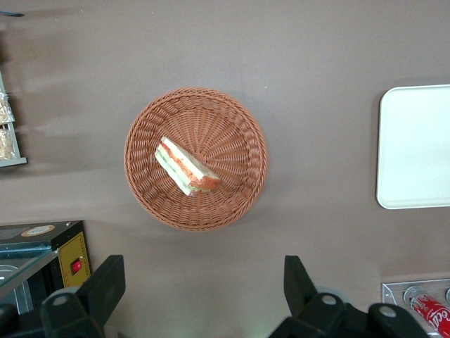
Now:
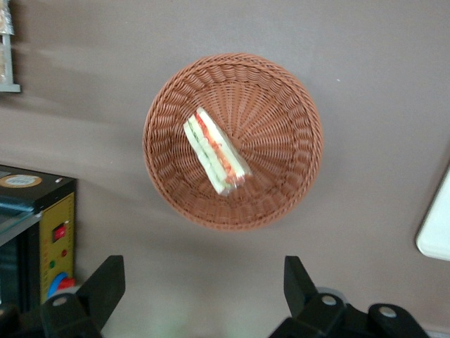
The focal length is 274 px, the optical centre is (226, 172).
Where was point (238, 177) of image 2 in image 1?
[199, 179]
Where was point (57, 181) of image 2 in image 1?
[67, 224]
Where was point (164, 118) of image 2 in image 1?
[138, 152]
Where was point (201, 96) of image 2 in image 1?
[163, 128]
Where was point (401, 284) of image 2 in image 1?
[380, 242]
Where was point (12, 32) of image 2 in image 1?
[13, 120]
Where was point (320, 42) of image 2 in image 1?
[242, 63]
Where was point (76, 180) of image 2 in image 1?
[83, 221]
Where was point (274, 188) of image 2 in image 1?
[241, 185]
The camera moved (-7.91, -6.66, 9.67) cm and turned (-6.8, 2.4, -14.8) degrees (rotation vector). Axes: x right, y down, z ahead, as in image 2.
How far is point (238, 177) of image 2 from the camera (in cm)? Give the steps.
In image 1: (199, 179)
Lens distortion: small
With the camera's turn undone = (199, 179) rotated by (6.8, -2.4, 14.8) degrees = (191, 138)
Disparity in x = 191 - 238 = -47 px
Pixels from centre = 191 - 226 = -35 px
Depth = (focal length × move right - pixels from centre × move ahead) / disparity = (274 × (-7.91) - (-35) × 9.67) / (-47) = (-2167.34 - (-338.45)) / (-47) = -1828.89 / (-47) = 38.9 cm
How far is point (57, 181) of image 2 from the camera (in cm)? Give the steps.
In image 1: (67, 224)
Lens distortion: small
With the camera's turn undone = (67, 224) rotated by (6.8, -2.4, 14.8) degrees = (48, 148)
Disparity in y = 148 - 181 = -33 px
Pixels from centre = 148 - 172 = -24 px
Depth = (focal length × move down - pixels from centre × move ahead) / disparity = (274 × (-6.66) - (-24) × 9.67) / (-33) = (-1824.84 - (-232.08)) / (-33) = -1592.76 / (-33) = 48.3 cm
